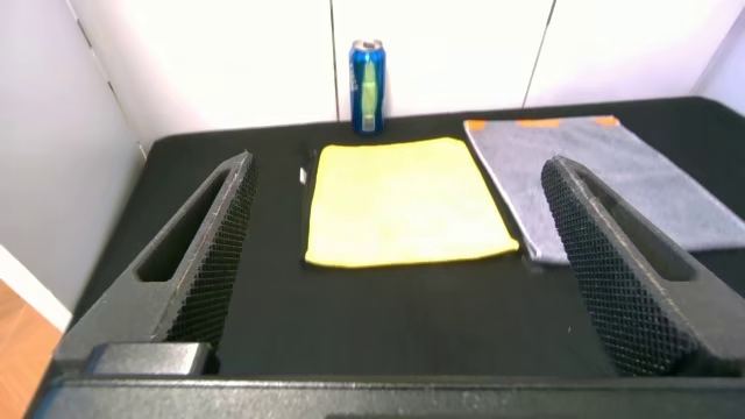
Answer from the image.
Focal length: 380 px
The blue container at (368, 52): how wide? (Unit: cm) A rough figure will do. 6
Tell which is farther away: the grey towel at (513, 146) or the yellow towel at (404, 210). grey towel
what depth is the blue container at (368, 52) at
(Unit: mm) 646
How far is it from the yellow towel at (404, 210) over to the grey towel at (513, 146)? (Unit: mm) 288
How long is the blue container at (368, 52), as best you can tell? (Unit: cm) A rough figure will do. 17
